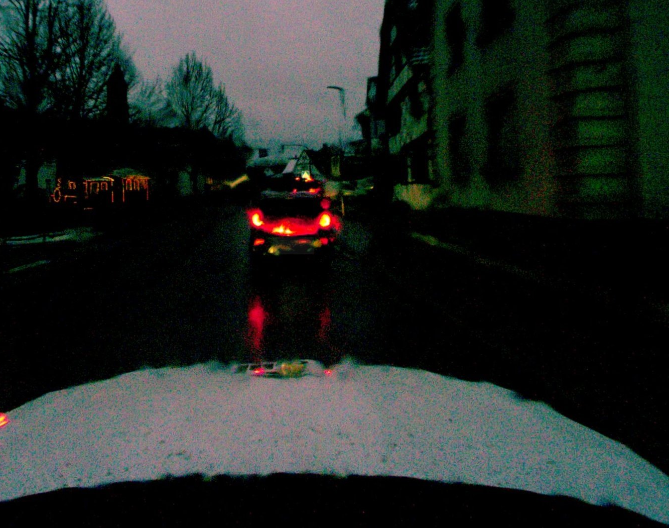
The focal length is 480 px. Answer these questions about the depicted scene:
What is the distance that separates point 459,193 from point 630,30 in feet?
19.0

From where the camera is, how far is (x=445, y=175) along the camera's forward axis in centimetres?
1320

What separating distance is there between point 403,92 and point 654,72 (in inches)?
497

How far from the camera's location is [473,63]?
34.0ft

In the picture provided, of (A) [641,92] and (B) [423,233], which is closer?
(A) [641,92]

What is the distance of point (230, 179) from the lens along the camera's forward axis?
198 feet

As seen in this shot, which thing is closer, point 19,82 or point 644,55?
point 644,55

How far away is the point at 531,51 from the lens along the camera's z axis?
25.3ft

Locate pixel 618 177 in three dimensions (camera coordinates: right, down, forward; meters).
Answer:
(3.72, -1.17, 6.91)

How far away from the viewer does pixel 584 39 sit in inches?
260

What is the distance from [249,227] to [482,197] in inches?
198

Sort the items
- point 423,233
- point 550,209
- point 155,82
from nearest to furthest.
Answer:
point 550,209 < point 423,233 < point 155,82

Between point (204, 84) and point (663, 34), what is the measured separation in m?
34.3

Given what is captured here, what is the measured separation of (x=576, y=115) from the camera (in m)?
6.76

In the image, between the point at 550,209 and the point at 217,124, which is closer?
the point at 550,209

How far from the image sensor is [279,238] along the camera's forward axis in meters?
8.63

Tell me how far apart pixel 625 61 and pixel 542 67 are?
1095 mm

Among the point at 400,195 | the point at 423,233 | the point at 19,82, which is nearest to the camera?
the point at 423,233

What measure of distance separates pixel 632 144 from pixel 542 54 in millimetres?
1814

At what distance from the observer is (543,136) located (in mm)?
7678

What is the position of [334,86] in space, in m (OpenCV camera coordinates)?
(0.02, -8.44, 22.71)

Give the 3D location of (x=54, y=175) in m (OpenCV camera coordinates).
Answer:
(-28.76, -8.57, 45.47)

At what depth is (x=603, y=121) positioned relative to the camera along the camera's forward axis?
6.79m
